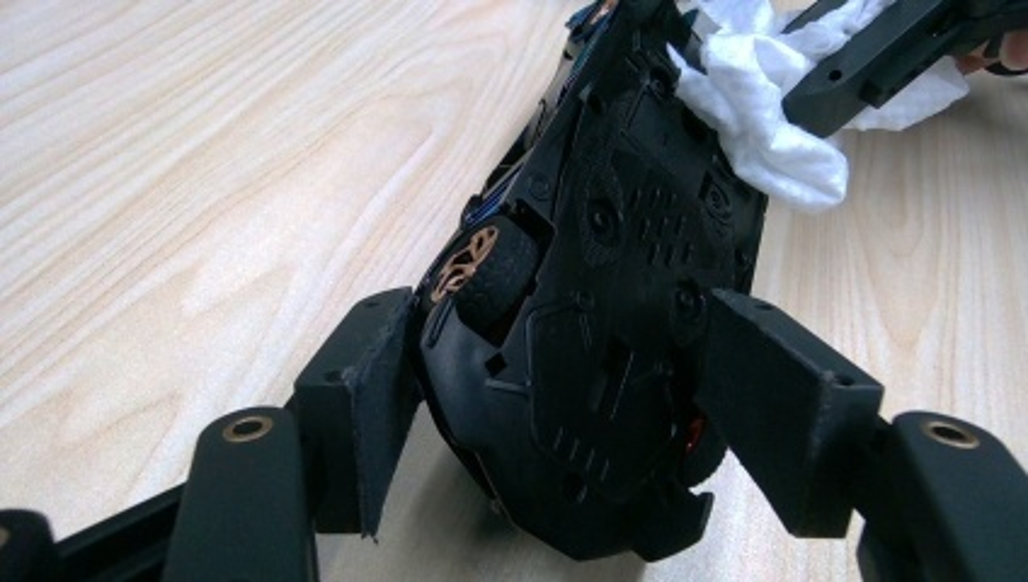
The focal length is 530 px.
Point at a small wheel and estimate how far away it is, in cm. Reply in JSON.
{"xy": [483, 277], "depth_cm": 8.1}
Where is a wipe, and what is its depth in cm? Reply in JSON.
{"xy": [757, 59], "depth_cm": 12.3}
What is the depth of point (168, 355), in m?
0.127
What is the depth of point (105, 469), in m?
0.111
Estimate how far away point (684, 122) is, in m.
0.112
